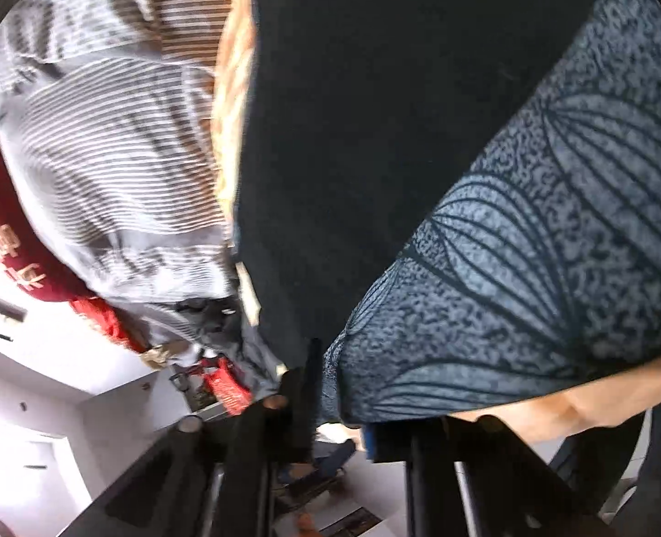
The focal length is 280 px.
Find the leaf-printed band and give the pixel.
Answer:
[551,261]

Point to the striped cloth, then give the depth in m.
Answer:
(115, 156), 0.365 m

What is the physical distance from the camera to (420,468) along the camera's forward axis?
5.2 cm

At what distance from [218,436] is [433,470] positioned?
0.197 ft

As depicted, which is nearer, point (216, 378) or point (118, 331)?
point (118, 331)

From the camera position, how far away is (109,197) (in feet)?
1.44

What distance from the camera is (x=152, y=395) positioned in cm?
276.4

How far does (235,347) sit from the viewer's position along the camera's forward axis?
0.84 m

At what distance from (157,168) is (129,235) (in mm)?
226

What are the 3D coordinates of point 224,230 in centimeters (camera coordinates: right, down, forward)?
(-24.3, -8.7, 60.7)

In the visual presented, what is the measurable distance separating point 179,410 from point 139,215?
3.33 m

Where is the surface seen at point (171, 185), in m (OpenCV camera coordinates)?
(-0.298, -0.159, 0.449)

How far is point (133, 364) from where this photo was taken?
1.76m

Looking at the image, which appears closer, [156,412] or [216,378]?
[216,378]

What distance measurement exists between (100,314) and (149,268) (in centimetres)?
47.0

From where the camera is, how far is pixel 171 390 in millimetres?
2874

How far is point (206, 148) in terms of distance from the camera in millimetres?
417

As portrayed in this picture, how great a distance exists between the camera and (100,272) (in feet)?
1.98

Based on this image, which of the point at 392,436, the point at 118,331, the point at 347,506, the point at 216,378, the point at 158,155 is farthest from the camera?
the point at 347,506
